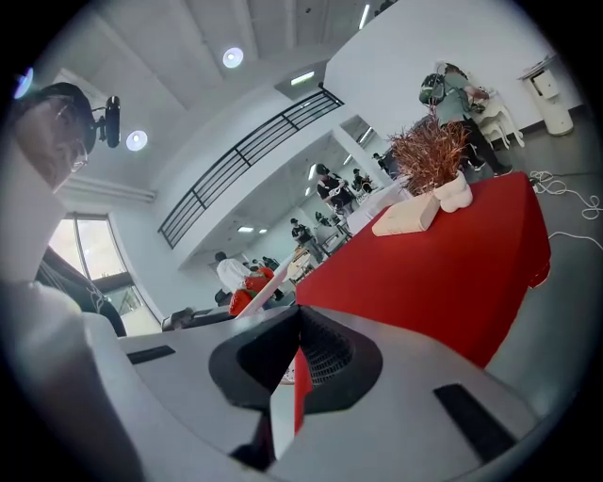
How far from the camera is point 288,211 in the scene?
491.5 cm

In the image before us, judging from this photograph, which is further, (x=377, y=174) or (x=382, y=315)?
(x=377, y=174)

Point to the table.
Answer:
[433,265]

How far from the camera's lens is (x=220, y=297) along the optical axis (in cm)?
214.6

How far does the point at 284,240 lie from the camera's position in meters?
4.994

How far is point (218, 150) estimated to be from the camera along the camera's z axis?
2887 mm

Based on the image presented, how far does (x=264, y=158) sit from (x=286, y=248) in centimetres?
304.3

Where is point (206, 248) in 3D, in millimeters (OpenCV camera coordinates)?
(-2831, 311, 3786)

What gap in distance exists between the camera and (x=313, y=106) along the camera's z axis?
2964 mm

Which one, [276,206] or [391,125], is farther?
[276,206]

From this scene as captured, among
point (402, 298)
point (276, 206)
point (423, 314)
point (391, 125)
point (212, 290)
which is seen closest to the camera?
point (423, 314)

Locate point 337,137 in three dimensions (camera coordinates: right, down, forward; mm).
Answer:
(849, -2344, 2880)

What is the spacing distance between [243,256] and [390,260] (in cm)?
518.6

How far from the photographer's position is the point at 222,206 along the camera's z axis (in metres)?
2.899

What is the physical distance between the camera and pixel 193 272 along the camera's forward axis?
325.9cm

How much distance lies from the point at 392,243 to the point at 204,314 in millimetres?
503

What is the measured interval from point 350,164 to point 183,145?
548.4cm

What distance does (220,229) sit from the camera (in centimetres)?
352.6
